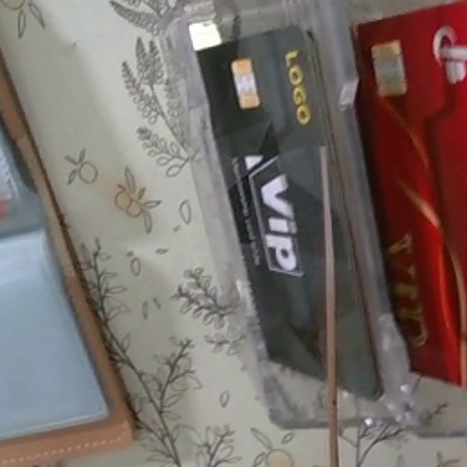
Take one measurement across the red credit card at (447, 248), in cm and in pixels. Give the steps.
Actual size: about 8.4 cm
Opposite edges: (416, 12), (465, 386)
Size in pixels = sqrt((465 - 416)^2 + (386 - 12)^2) = 377 px
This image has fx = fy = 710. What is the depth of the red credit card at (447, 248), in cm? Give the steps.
Depth = focal length * actual size / size in pixels = 710 * 8.4 / 377 = 15.8 cm
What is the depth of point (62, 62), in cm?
19.6
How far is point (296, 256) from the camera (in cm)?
17.2
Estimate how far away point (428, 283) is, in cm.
16.3
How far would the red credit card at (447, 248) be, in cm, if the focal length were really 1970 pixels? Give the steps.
Depth = focal length * actual size / size in pixels = 1970 * 8.4 / 377 = 43.9 cm
